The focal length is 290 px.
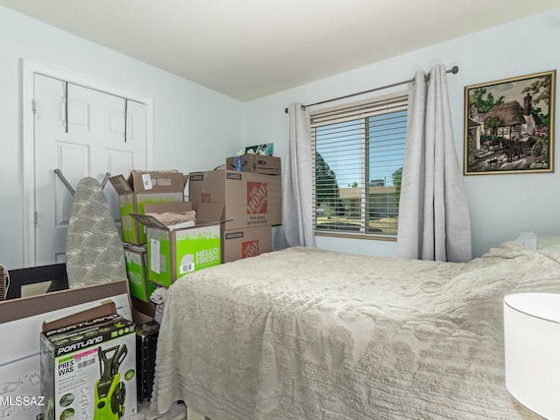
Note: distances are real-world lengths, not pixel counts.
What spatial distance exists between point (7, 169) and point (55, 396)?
4.85ft

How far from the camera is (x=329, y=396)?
1.01m

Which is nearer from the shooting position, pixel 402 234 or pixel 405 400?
pixel 405 400

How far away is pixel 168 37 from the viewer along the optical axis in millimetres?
2206

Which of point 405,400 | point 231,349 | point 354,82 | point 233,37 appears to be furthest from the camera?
point 354,82

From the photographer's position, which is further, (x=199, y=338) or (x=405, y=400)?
(x=199, y=338)

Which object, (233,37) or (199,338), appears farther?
(233,37)

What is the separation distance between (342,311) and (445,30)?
2.20 meters

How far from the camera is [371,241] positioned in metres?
2.76

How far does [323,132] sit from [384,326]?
239 cm

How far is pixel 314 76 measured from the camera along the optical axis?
9.57 ft

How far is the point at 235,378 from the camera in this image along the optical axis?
4.27 feet

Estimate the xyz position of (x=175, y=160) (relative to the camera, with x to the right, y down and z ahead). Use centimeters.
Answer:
(-104, -49, 289)

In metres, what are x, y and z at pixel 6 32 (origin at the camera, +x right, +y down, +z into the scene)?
(-1.77, -1.15, 1.86)

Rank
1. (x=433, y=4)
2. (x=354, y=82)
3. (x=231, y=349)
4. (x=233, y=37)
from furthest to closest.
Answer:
(x=354, y=82) → (x=233, y=37) → (x=433, y=4) → (x=231, y=349)

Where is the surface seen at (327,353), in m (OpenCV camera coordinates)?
(0.17, 0.52, 1.06)

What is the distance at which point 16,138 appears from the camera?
191 cm

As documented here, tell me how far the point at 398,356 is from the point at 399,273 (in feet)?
2.99

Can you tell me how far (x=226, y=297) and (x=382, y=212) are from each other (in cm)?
178

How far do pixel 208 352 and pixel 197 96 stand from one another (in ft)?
8.45

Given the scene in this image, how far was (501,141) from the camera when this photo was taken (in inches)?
83.3

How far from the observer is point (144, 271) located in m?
2.05

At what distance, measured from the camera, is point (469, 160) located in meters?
2.24
